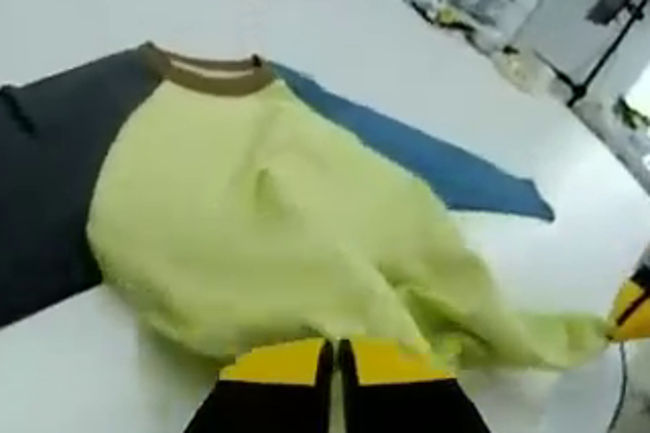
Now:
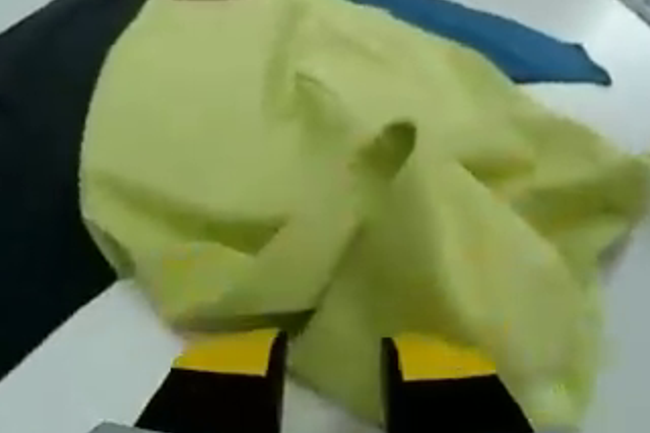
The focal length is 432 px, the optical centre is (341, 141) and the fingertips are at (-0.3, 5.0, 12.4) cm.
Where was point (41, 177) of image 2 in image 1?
[60, 203]
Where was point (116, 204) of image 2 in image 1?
[112, 238]
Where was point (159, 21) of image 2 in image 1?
[165, 106]
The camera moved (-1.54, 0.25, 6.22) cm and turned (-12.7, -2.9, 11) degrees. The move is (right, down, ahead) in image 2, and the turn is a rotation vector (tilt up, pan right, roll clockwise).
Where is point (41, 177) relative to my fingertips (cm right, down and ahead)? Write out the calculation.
Same point in image 1: (60, 203)
Lens distortion: significant, but it mostly cancels in the depth
Corrected for the turn = (60, 203) rotated by (12.7, 2.9, -11) degrees = (102, 155)
Parallax in x = 102 − 41 = 61 px
Pixels from centre = 102 − 341 = -239 px
Depth = (focal length × move right − pixels from centre × move ahead) / parallax = (432 × (-1.54) − (-239) × 6.22) / 61 = (-665.28 − (-1486.58)) / 61 = 821.3 / 61 = 13.5 cm
Right of the camera ≈ -11.4 cm
Down from the camera ≈ 1.4 cm
Offset = (right, down, depth) − fingertips = (-11.4, 1.4, 13.5) − (-0.3, 5.0, 12.4) = (-11.1, -3.6, 1.1) cm
If I closed now, would that point be between the fingertips? no
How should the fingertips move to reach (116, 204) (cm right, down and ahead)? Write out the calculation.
Same point in image 1: (112, 238)
Lens distortion: too large to triangulate
Depth by eye ≈ 14.1 cm
Right of the camera ≈ -8.2 cm
Down from the camera ≈ 2.3 cm
Offset = (right, down, depth) − fingertips = (-8.2, 2.3, 14.1) − (-0.3, 5.0, 12.4) = (-7.9, -2.7, 1.7) cm
If I closed now, would that point be between the fingertips? no
